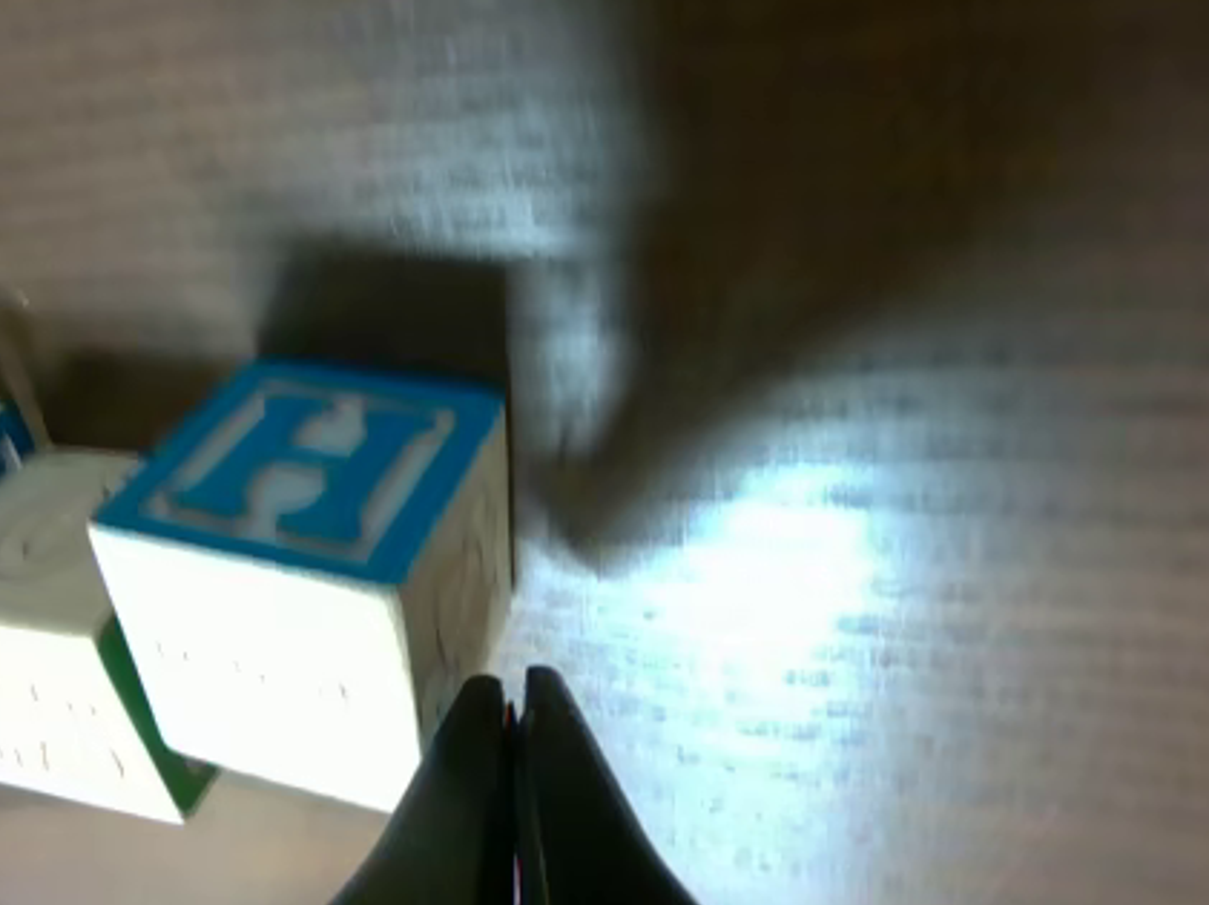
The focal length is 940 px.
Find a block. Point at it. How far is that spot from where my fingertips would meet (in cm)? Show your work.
Where the fingertips would meet: at (495, 749), depth ≈ 9.5 cm
Block: at (305, 535), depth ≈ 7.9 cm
Ahead = object depth - fingertip depth = 7.9 - 9.5 = -1.6 cm
Right of the fingertips ≈ -1.6 cm
Down from the fingertips ≈ -2.4 cm
Straight-line distance = sqrt(ahead^2 + right^2 + down^2) = sqrt((-1.6)^2 + (-1.6)^2 + (-2.4)^2) = 3.3 cm
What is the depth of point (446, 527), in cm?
8.2
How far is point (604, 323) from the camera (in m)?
0.088
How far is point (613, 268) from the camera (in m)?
0.085
